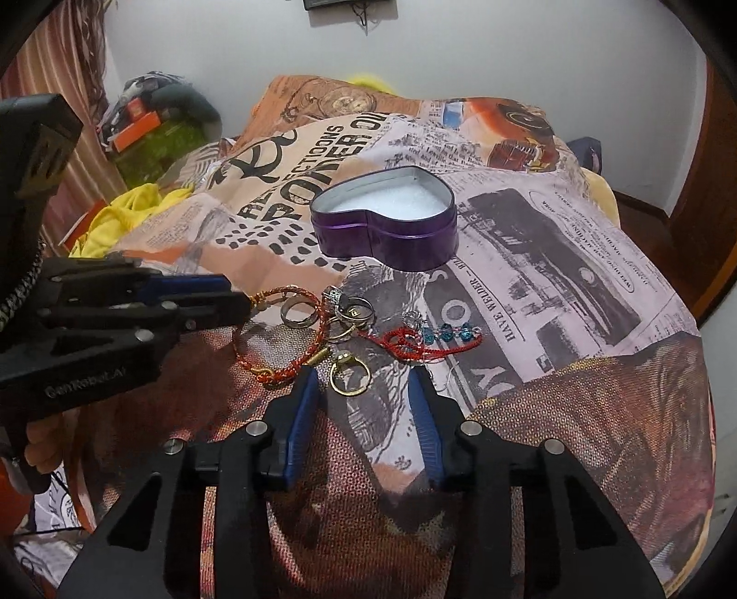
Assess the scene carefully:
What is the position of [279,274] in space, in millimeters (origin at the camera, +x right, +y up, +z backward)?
(-54, 20, -187)

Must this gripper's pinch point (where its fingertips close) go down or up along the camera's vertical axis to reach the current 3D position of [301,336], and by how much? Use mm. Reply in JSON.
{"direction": "up", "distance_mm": 19}

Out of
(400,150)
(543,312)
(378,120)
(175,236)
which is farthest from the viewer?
(378,120)

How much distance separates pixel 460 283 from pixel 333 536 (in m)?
0.142

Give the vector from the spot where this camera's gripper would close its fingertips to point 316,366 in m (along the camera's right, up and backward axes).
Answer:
(-0.022, 0.007, -0.006)

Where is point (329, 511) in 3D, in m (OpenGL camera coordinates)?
(-0.011, -0.076, -0.084)

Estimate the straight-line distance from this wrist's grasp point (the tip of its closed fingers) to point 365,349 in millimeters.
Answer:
18

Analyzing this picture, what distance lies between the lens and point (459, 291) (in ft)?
0.503

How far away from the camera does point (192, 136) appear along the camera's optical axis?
1275 mm

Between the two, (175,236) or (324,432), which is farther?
(175,236)

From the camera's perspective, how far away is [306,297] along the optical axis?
6.73 inches

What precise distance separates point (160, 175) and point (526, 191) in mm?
1464

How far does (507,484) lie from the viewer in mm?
51

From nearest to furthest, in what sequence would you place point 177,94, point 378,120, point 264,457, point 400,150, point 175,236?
point 264,457, point 175,236, point 400,150, point 378,120, point 177,94

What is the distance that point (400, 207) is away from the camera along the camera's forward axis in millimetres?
185

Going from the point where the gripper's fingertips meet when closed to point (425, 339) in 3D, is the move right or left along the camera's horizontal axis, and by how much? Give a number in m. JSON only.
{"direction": "right", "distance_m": 0.032}

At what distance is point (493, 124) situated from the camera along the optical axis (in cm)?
46.9

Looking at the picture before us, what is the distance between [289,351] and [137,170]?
5.825 feet

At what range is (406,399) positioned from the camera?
11.9 centimetres

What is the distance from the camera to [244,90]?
1.151 meters

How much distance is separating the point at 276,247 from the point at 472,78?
1388mm

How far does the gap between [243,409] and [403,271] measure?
0.391ft

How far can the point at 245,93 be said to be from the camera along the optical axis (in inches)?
45.96

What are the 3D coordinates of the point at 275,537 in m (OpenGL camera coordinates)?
(-0.031, -0.085, -0.075)

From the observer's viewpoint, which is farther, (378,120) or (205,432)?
(378,120)

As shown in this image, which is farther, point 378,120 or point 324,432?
point 378,120

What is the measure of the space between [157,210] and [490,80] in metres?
1.423
